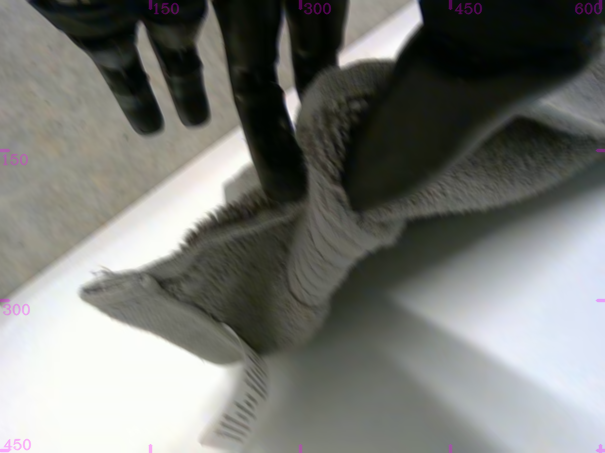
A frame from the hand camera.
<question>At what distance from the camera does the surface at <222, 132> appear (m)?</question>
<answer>0.713m</answer>
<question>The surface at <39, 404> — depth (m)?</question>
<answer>0.311m</answer>
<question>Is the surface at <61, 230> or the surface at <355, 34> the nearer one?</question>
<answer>the surface at <61, 230></answer>
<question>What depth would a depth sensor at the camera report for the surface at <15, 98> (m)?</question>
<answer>0.555m</answer>
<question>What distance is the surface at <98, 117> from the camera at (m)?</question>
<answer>0.611m</answer>
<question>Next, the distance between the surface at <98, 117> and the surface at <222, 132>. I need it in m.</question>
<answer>0.210m</answer>
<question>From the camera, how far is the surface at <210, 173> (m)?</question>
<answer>0.577m</answer>
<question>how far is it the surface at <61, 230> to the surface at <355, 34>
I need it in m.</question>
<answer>0.691m</answer>
